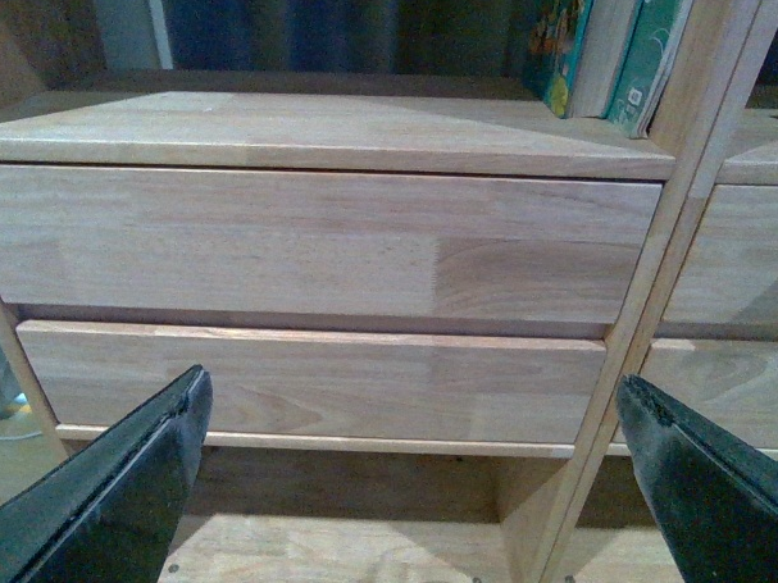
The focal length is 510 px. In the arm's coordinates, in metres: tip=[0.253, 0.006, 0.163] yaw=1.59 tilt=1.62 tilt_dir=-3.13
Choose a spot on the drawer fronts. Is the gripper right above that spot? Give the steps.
Drawer fronts: pixel (317, 245)
Spot straight below the gripper: (400, 542)
Gap right in the image ~ -0.046 m
Gap up in the image ~ 0.307 m
Image right, in the arm's axes = (cos(yaw), sin(yaw)) = (cos(1.59), sin(1.59)) = (-0.019, 1.000)
Image up, in the arm's axes = (-sin(yaw), cos(yaw)) = (-1.000, -0.019)
Move = gap right * image right + gap up * image up = -0.046 * (-0.019, 1.000) + 0.307 * (-1.000, -0.019) = (-0.306, -0.052) m
Target = tip + move = (0.253, 0.006) + (-0.306, -0.052) = (-0.053, -0.046) m
Length of the move = sqrt((-0.306)**2 + (-0.052)**2) = 0.310 m
Lined up (within 0.02 m)? 0.310 >= 0.02, so no
